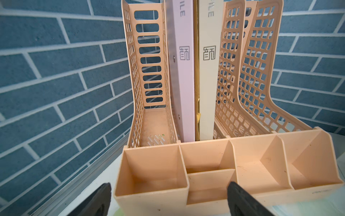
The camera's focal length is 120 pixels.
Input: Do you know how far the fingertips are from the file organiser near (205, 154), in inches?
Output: 4.4 in.
